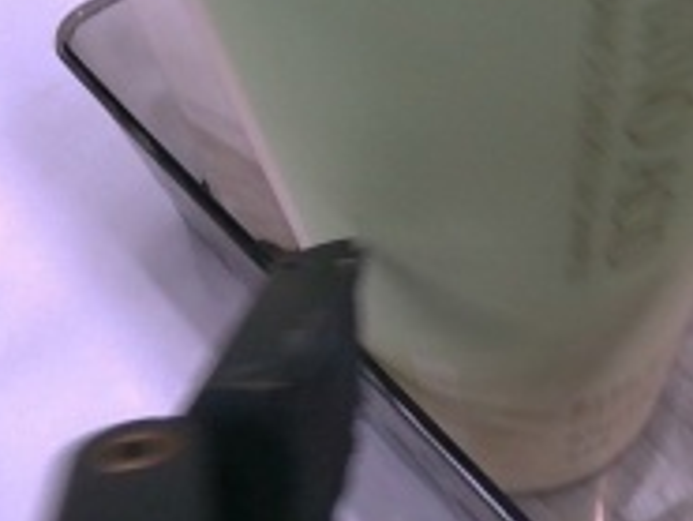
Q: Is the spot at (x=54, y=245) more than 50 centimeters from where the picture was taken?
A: no
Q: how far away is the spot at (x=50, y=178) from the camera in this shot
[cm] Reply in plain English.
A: Seen from the camera, the spot at (x=50, y=178) lies at a depth of 28.2 centimeters.
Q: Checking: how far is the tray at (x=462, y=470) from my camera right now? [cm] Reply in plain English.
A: The estimated depth of the tray at (x=462, y=470) from the camera is 13.1 centimeters.
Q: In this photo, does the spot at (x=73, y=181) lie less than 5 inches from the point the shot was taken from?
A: no
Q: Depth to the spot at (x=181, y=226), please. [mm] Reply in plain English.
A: The z-distance from the camera to the spot at (x=181, y=226) is 263 millimeters.
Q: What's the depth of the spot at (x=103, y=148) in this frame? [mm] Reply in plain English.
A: Relative to the camera, the spot at (x=103, y=148) sits at a depth of 285 millimeters.
